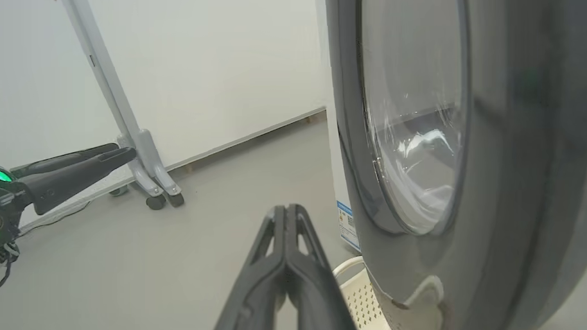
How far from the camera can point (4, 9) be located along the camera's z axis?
2.632 feet

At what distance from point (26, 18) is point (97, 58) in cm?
19.7

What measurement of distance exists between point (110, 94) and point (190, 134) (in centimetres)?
29.8

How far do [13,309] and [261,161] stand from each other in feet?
2.97

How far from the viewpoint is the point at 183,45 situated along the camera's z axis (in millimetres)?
1090

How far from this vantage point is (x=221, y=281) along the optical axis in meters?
0.76

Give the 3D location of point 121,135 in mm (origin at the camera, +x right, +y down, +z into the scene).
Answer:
(-600, -102, 1090)

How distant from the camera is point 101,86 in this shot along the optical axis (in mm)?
1018

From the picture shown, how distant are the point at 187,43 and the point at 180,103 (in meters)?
0.21

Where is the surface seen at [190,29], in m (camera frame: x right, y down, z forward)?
(-0.350, -0.462, 1.076)

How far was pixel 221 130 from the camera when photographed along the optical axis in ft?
4.13

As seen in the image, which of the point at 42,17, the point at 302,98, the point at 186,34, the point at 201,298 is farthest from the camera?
the point at 302,98

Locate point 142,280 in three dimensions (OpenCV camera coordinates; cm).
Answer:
(-39.6, 30.2, 81.1)

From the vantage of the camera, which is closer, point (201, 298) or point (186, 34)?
point (201, 298)

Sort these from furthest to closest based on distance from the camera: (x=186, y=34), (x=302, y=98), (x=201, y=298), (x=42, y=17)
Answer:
(x=302, y=98) → (x=186, y=34) → (x=42, y=17) → (x=201, y=298)

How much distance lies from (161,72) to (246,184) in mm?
492

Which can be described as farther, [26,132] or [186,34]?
[186,34]

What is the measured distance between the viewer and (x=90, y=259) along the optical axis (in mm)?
922

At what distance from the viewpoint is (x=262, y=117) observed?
51.44 inches

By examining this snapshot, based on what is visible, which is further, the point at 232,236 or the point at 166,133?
the point at 166,133

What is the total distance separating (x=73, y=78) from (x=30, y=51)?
0.13 m

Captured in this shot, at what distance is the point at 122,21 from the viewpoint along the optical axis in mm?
969

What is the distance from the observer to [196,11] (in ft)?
3.46
